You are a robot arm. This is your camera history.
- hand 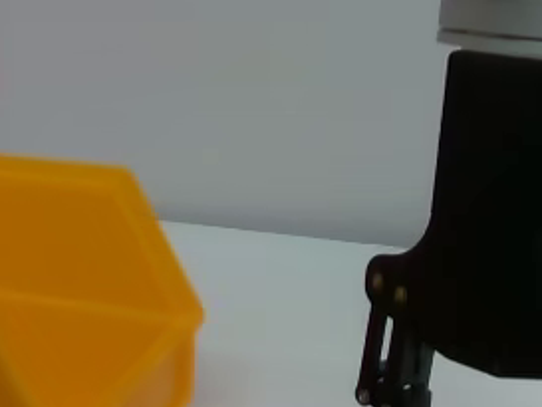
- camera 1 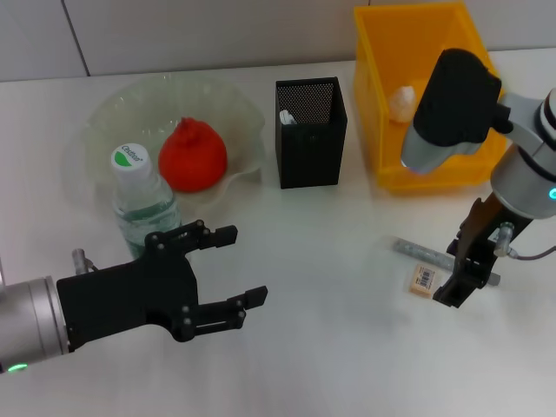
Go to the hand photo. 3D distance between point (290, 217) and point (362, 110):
3.6 inches
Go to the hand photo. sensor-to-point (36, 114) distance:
33.7 inches
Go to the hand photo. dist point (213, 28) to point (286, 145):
3.7 inches
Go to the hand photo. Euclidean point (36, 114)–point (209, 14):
5.9 inches
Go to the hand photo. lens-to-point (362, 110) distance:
31.7 inches
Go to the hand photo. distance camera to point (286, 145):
32.4 inches
